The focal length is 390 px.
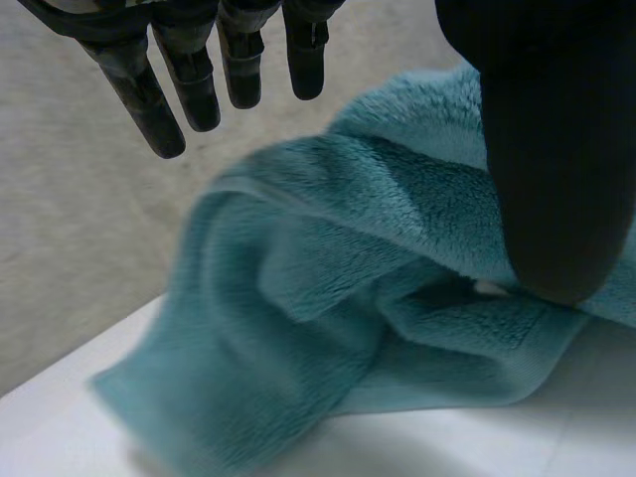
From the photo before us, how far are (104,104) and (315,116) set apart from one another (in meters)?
0.372

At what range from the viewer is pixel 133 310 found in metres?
0.565

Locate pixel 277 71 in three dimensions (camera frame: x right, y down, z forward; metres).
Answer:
(-0.075, -0.312, 0.709)

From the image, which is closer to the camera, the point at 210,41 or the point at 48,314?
the point at 48,314

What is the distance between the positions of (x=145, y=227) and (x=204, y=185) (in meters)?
0.113

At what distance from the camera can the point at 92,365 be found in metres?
0.470

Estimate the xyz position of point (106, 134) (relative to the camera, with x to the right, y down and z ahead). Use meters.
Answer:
(-0.297, -0.150, 0.541)

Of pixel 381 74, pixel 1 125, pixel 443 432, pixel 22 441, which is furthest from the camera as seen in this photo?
pixel 381 74

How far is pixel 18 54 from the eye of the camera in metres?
0.481

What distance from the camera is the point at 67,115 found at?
512 millimetres

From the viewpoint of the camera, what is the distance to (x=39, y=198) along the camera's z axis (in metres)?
0.496

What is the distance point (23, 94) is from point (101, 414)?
401mm

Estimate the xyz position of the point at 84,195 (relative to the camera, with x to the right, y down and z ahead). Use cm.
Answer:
(-31.8, -6.3, 52.7)

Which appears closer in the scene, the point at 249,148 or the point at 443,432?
the point at 443,432

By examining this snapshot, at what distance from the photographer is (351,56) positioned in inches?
32.26

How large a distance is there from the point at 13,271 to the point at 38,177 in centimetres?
12.3

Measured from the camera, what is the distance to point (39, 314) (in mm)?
498

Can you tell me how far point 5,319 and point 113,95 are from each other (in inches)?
12.79

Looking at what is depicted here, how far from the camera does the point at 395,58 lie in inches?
35.48

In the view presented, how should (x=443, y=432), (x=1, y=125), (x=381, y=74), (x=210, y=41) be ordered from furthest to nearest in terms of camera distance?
(x=381, y=74)
(x=210, y=41)
(x=1, y=125)
(x=443, y=432)

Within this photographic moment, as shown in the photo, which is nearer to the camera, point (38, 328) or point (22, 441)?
point (22, 441)

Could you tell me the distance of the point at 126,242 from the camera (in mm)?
560

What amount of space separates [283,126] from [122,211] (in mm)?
319
